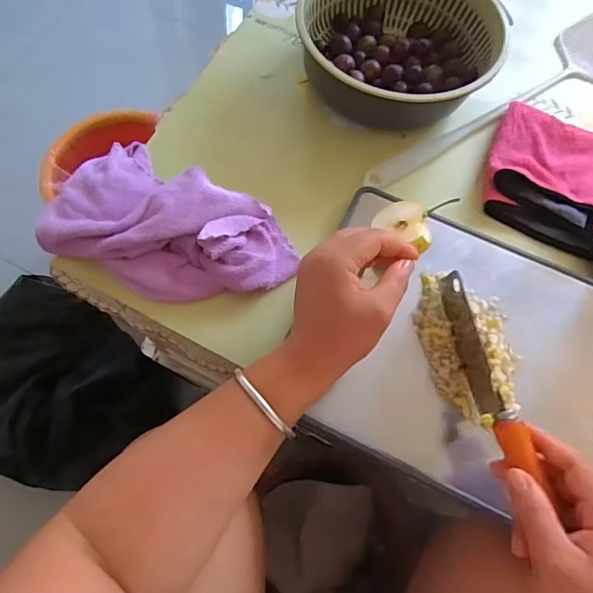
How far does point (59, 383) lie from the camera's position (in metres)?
0.68

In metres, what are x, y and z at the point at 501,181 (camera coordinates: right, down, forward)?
(0.214, -0.123, 0.512)

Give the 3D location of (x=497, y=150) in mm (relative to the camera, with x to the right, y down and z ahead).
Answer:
(216, -160, 524)

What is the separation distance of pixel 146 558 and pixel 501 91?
0.61 m

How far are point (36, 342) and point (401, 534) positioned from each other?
1.881ft

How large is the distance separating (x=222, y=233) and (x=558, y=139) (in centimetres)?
39.3

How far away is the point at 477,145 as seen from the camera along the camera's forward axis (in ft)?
1.81

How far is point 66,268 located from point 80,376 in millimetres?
294

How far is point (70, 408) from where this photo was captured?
2.247 feet

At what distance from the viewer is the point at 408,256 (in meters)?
0.37

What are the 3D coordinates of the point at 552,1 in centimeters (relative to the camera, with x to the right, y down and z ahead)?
(35.1, -40.9, 66.0)

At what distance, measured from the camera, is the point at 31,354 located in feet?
2.26

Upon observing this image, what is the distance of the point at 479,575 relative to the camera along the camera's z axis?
43.4 centimetres

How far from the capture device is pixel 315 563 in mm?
647

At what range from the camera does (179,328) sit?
1.422 ft

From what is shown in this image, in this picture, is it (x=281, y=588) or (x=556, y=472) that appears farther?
(x=281, y=588)

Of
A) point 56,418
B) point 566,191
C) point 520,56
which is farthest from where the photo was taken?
point 56,418

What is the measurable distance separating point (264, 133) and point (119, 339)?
1.349ft

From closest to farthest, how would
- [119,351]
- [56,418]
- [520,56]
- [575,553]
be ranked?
[575,553], [520,56], [56,418], [119,351]

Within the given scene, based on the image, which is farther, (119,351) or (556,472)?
(119,351)

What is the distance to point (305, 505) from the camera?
0.66m

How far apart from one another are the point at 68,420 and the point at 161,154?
1.435 feet

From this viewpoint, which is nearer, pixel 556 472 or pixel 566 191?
pixel 556 472
